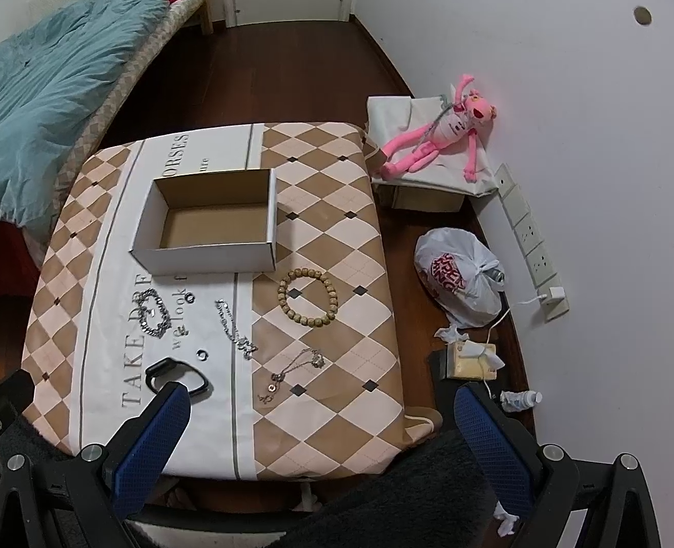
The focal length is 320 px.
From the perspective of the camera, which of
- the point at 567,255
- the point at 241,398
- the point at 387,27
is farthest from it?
the point at 387,27

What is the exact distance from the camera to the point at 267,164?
48.9 cm

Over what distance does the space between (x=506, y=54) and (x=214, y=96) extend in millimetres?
1266

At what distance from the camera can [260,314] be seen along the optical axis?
14.85 inches

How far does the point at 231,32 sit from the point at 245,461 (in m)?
2.494

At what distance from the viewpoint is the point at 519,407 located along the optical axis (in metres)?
0.668

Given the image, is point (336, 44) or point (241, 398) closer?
point (241, 398)

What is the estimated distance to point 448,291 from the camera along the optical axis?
76.3cm

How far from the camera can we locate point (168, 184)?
0.388 metres

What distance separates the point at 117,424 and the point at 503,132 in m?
1.041

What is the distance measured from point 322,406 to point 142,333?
0.808 feet

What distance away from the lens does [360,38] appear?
1.723m

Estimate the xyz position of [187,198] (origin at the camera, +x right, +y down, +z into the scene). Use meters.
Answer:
(-0.216, -0.114, 0.418)

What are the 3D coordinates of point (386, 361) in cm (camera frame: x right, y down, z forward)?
(6.0, 10.4, 36.5)

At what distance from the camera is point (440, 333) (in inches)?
32.70

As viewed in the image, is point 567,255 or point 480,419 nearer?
point 480,419

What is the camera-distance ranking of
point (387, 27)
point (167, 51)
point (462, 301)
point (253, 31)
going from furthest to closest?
1. point (253, 31)
2. point (167, 51)
3. point (387, 27)
4. point (462, 301)

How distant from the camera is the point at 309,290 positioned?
1.303ft

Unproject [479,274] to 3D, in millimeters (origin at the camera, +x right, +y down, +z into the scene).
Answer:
(360, -3, 744)

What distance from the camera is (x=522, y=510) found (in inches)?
2.12

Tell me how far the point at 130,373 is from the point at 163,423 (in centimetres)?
32.7

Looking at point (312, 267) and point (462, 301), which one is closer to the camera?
point (312, 267)

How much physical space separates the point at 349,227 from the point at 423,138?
0.570 meters
